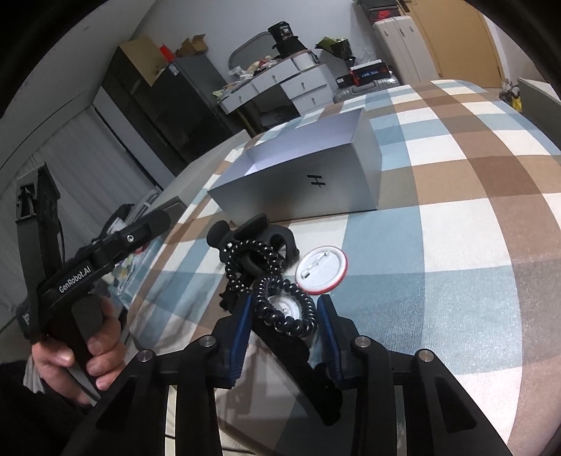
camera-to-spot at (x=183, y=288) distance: 25.6 centimeters
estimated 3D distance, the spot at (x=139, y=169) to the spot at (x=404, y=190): 362.8 centimeters
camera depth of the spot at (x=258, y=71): 138.4 centimeters
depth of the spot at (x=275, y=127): 62.7 centimeters
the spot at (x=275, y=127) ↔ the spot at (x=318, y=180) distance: 56.0 centimeters
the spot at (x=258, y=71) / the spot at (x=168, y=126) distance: 125.9 centimeters
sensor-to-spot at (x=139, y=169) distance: 266.0 centimeters
